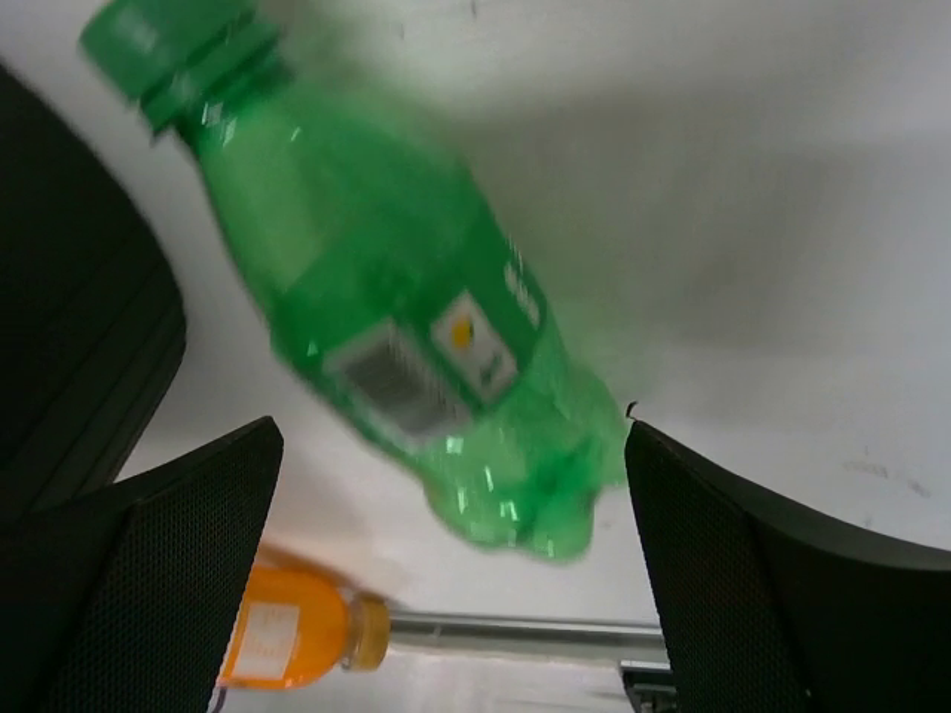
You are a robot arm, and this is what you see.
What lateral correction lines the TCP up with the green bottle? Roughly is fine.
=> Left 1cm.
